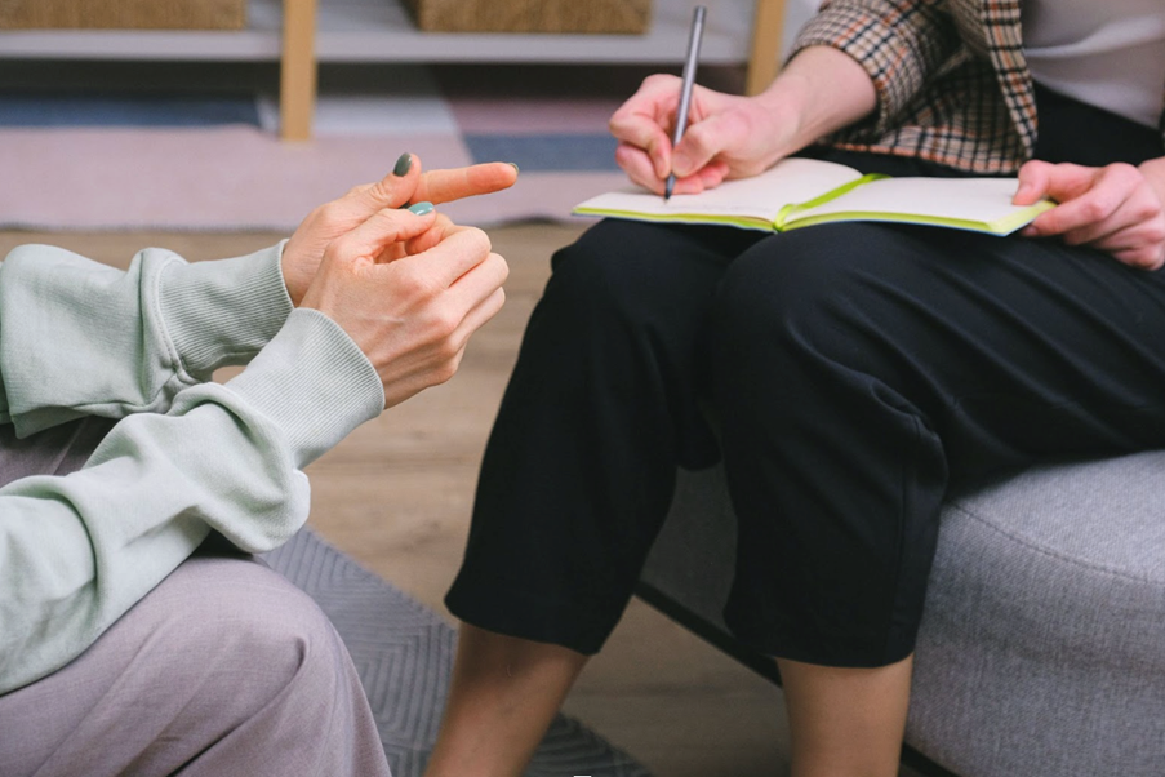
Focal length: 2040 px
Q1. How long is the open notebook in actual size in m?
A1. 0.28 meters

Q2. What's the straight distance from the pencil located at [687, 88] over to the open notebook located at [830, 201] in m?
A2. 0.13 meters

